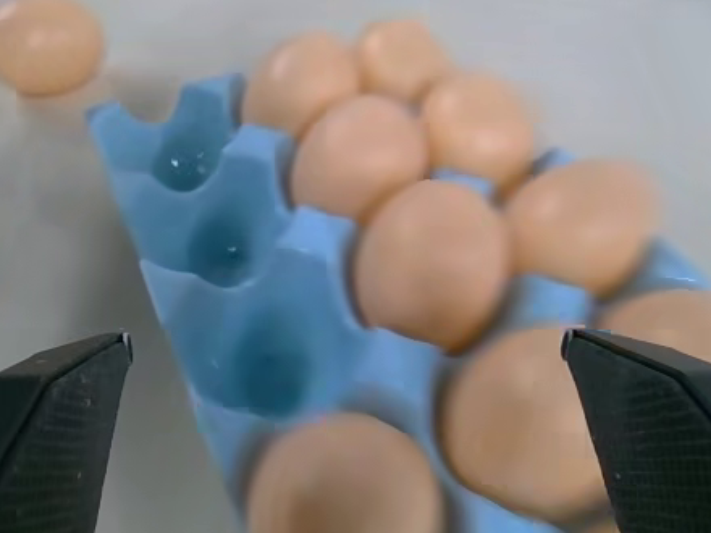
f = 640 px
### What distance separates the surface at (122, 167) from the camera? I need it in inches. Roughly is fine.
9 in

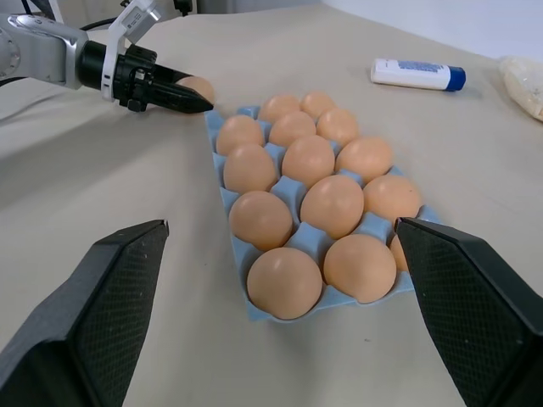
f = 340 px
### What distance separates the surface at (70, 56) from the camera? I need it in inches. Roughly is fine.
13 in

